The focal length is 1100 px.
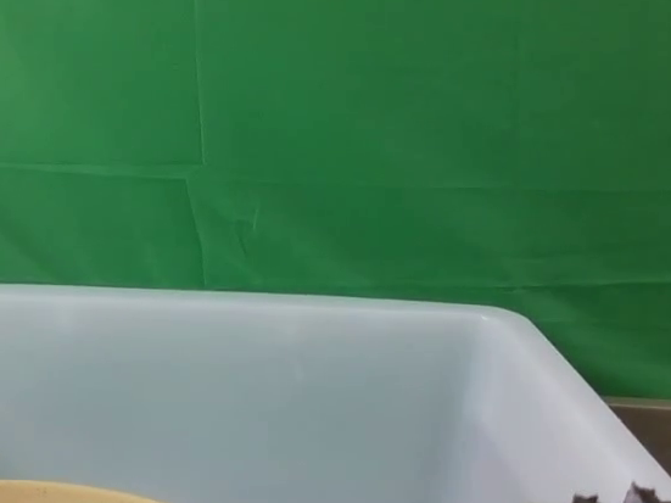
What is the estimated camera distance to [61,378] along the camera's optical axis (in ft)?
2.105

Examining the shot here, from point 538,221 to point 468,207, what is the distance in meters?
0.044

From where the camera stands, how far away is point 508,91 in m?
0.668

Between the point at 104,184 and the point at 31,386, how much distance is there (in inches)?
5.12

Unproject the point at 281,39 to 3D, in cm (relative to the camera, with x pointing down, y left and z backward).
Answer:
(-12.2, 3.1, -64.3)

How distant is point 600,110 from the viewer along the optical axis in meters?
0.678

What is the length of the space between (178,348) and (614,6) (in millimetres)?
317

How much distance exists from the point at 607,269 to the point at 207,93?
10.61 inches

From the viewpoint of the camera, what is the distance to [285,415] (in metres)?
0.661

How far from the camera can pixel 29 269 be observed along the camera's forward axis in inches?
26.16

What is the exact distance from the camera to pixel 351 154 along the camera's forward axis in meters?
0.667

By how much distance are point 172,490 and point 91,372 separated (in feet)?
0.300

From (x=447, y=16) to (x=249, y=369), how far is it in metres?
0.234

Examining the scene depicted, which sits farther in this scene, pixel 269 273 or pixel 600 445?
pixel 269 273

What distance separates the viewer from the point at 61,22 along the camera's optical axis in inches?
24.65

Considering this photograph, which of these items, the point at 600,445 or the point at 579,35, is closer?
the point at 600,445

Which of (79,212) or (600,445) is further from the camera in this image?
(79,212)

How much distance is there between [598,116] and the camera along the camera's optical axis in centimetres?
67.9

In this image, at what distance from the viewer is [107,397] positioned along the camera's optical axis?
64.8 centimetres

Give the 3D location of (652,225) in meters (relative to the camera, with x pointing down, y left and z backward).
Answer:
(-0.015, -0.190, -0.702)

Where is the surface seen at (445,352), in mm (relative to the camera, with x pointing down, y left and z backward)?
(60, -64, -658)
